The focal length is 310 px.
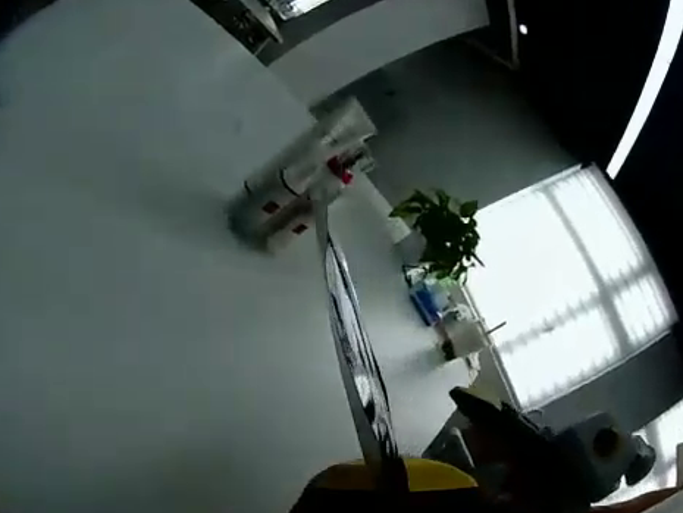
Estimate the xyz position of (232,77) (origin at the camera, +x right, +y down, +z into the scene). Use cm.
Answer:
(-25.5, -41.0, 58.6)

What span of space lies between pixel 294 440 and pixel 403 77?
375.7cm

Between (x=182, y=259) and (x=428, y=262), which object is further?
(x=428, y=262)

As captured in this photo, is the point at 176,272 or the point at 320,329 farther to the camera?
the point at 320,329

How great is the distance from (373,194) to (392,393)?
1.158 m

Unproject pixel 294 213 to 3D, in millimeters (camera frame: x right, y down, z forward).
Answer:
(-54, -49, 353)

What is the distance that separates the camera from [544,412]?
1.880 m

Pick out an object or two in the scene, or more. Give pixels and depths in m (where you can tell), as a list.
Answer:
- bright window (573, 280)
- packet (350, 338)
- potted plant (442, 231): 1.143 m

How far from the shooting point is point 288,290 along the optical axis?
0.376m

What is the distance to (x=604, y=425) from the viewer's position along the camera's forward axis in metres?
0.157

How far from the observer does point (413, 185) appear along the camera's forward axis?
280.2 centimetres

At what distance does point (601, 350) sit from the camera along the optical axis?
5.951 ft

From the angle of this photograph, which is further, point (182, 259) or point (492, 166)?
point (492, 166)

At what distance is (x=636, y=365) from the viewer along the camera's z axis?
1.597 meters

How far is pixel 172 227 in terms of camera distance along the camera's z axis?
0.253m

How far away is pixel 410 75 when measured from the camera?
3114 millimetres

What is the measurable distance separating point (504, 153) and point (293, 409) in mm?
2972

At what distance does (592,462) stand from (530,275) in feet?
8.223
